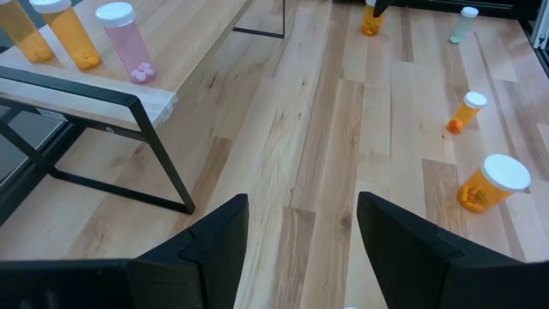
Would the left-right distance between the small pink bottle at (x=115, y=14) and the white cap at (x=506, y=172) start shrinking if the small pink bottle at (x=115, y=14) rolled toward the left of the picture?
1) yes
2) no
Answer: 2
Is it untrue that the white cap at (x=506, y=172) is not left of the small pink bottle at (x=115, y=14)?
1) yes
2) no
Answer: 2
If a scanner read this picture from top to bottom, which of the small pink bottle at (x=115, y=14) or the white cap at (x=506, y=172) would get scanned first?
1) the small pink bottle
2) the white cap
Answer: 1
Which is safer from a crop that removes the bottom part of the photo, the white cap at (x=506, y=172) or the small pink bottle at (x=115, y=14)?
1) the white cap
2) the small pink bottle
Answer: 2
